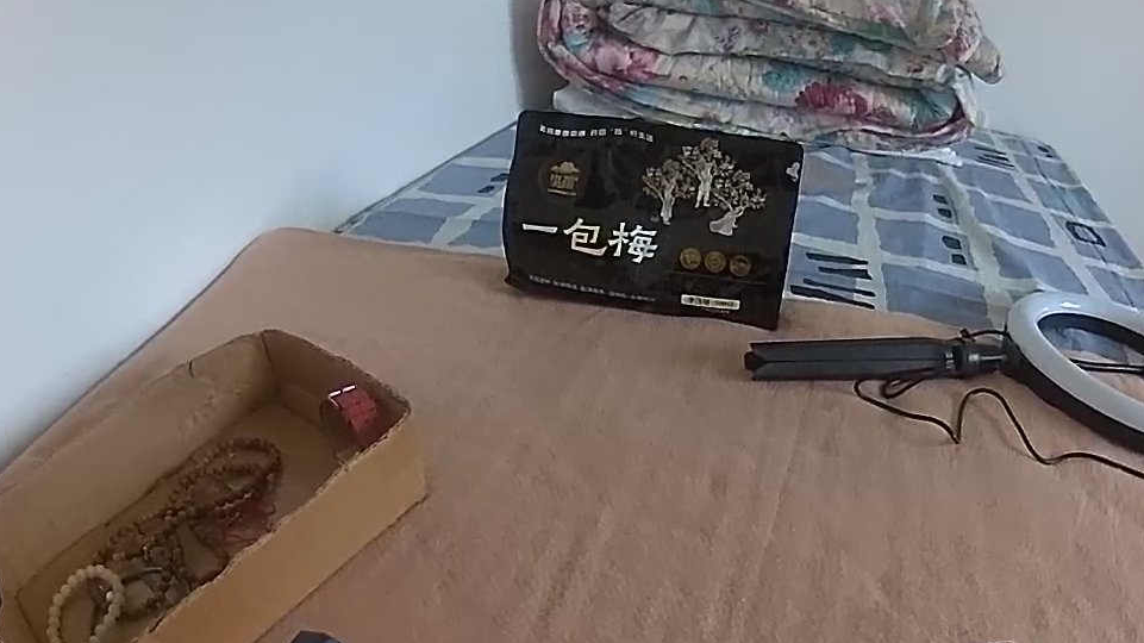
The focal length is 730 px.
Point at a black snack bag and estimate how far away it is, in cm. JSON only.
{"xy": [626, 212], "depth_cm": 57.2}
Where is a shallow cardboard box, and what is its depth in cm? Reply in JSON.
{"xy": [262, 385], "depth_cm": 46.2}
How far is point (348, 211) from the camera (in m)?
0.81
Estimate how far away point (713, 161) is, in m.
0.55
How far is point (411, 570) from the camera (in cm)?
37.5
